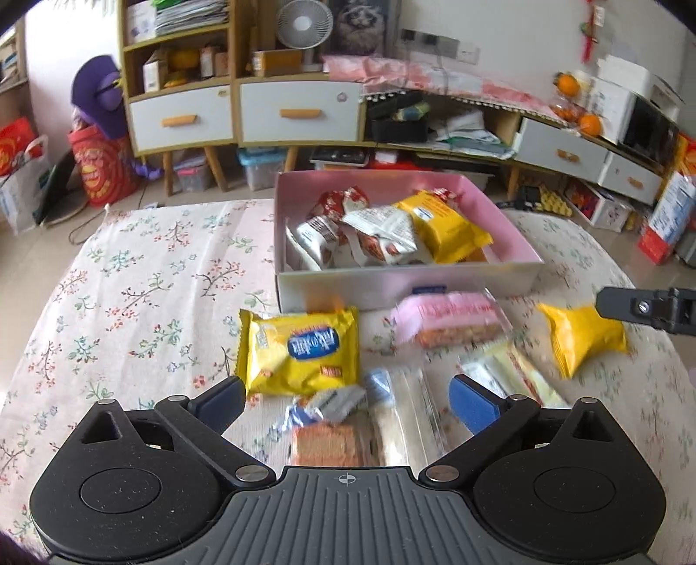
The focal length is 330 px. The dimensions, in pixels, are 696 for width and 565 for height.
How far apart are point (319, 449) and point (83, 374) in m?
0.214

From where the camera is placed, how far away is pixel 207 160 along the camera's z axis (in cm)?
96.8

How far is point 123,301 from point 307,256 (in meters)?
0.193

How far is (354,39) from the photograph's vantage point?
872mm

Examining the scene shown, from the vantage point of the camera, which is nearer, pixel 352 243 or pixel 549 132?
pixel 352 243

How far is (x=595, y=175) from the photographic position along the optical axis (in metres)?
0.981

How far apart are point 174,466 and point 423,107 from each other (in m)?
1.032

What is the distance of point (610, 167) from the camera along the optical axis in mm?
928

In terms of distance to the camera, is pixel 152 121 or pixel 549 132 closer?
pixel 152 121

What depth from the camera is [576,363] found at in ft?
0.730

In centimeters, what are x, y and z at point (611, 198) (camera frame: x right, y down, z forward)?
(118.2, -46.0, 105.0)

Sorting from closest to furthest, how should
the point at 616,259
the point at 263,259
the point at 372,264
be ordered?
the point at 372,264
the point at 263,259
the point at 616,259

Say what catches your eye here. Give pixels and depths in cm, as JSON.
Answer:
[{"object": "pink snack pack", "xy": [448, 319], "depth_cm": 23.8}]

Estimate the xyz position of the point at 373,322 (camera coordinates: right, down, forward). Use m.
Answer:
(0.020, 0.018, 0.269)

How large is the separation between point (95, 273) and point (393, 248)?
33.1cm

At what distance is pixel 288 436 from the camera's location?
197mm

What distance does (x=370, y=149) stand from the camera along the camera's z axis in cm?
100.5

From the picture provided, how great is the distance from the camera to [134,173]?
1.001 m
